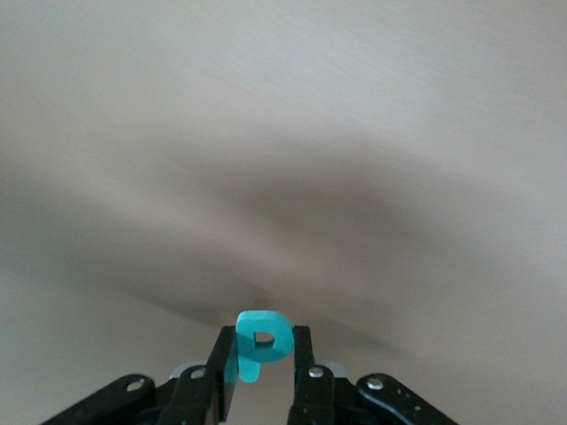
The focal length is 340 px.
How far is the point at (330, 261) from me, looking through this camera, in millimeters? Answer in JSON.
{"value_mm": 171}
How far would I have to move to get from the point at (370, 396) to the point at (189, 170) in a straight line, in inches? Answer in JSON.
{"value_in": 4.8}
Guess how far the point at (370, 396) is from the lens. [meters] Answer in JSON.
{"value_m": 0.103}
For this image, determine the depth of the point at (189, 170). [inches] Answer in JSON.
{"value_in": 6.5}
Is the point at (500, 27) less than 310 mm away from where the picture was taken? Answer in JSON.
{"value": true}
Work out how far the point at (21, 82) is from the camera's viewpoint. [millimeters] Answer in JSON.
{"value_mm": 163}
